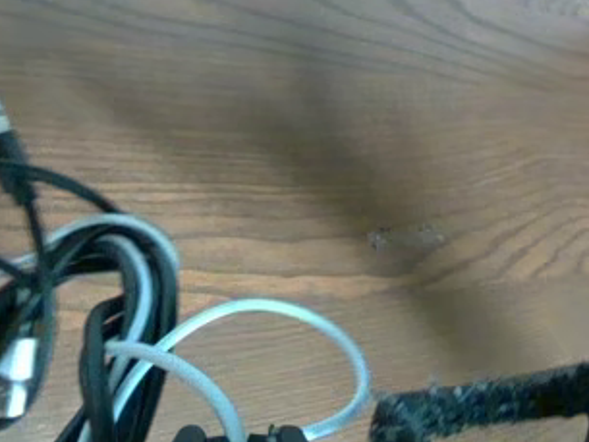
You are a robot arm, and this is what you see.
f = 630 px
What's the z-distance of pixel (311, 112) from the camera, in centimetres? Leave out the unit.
49.9
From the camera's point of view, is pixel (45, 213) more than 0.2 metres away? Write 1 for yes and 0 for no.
1
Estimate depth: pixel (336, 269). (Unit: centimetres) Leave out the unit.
47.9
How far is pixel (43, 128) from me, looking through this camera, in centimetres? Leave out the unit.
37.9
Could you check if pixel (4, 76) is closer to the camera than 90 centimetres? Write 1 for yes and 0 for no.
1
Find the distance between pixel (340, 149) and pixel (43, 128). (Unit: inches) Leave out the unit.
9.1
